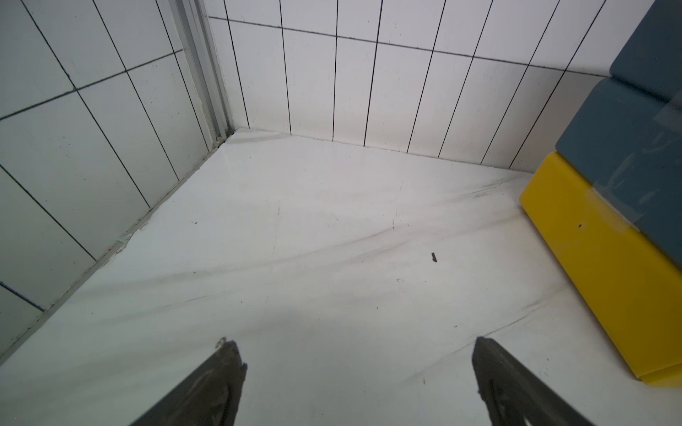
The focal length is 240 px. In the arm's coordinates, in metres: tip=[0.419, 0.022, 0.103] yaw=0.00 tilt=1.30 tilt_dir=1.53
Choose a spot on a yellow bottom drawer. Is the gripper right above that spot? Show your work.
Yellow bottom drawer: at (605, 268)
Going straight down, the gripper lands at: (335, 404)
Gap right in the picture ≈ 0.231 m
Gap up in the picture ≈ 0.086 m
Picture right, in the arm's axes = (cos(yaw), sin(yaw)) = (cos(0.00), sin(0.00)) = (1.000, 0.000)
Picture up, in the arm's axes = (-sin(yaw), cos(yaw)) = (0.000, 1.000)
Move = gap right · picture right + gap up · picture up = 0.231 · (1.000, 0.000) + 0.086 · (0.000, 1.000) = (0.231, 0.086) m
New position = tip + move = (0.419, 0.022) + (0.231, 0.086) = (0.650, 0.108) m
Length of the move = √(0.231² + 0.086²) = 0.246 m
Lined up (within 0.02 m)? 0.246 ≥ 0.02, so no
